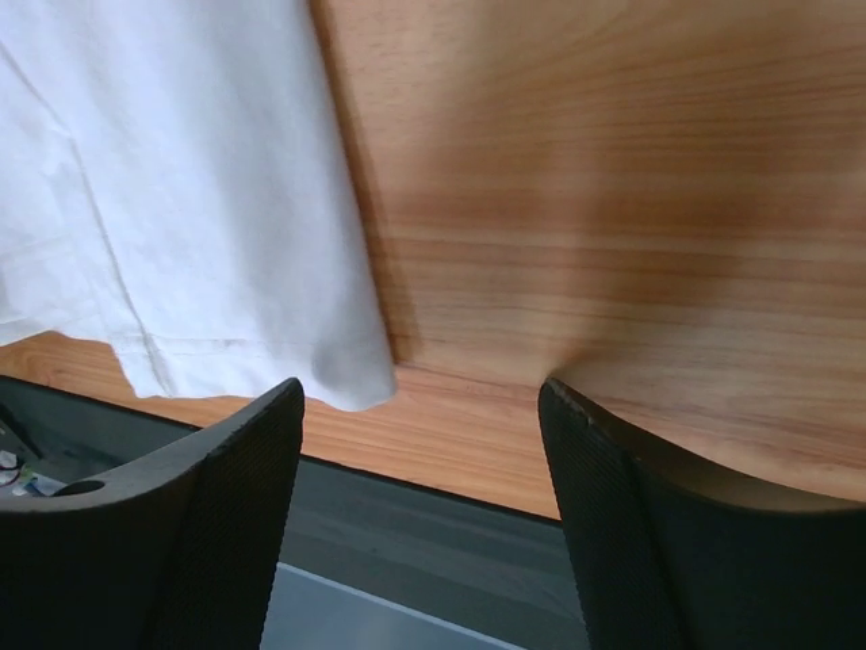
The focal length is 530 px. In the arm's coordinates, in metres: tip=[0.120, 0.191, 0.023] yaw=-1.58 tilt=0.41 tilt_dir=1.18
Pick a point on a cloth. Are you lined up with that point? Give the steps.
Cloth: at (181, 224)
Spot straight below the gripper: (439, 363)
Offset right in the picture ≈ -0.072 m
Offset up in the picture ≈ 0.038 m
Picture right, in the arm's axes = (cos(yaw), sin(yaw)) = (cos(-1.58), sin(-1.58)) = (-0.009, -1.000)
Picture up, in the arm's axes = (-sin(yaw), cos(yaw)) = (1.000, -0.009)
Move = offset right * picture right + offset up * picture up = -0.072 * (-0.009, -1.000) + 0.038 * (1.000, -0.009) = (0.039, 0.072) m
Target = tip + move = (0.120, 0.191) + (0.039, 0.072) = (0.159, 0.263) m
Length of the move = sqrt(0.039^2 + 0.072^2) = 0.082 m
Lined up (within 0.02 m)? 0.082 >= 0.02, so no
